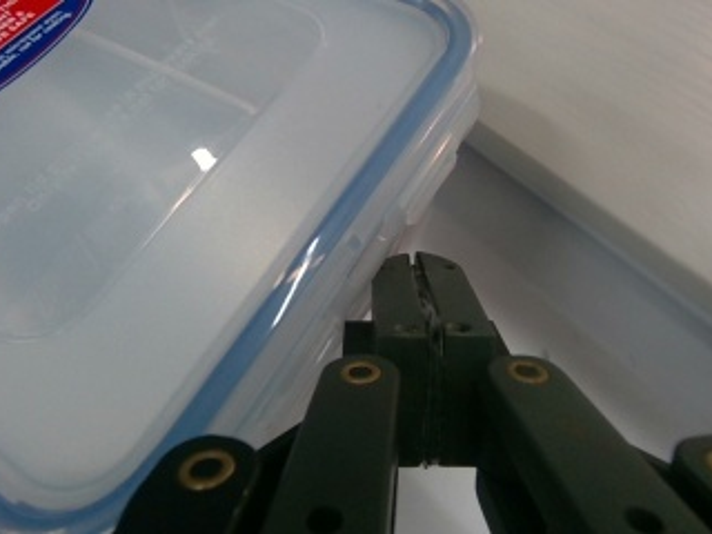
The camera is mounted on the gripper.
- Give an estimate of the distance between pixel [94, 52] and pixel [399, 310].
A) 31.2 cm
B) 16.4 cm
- B) 16.4 cm
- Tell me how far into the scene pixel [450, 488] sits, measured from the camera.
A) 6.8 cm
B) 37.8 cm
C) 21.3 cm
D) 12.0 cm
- D) 12.0 cm
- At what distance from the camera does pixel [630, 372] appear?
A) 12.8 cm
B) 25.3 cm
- A) 12.8 cm
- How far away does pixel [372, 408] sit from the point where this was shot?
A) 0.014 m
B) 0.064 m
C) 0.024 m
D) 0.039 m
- B) 0.064 m
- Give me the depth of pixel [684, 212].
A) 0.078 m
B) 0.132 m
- B) 0.132 m
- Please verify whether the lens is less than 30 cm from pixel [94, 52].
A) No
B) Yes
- B) Yes
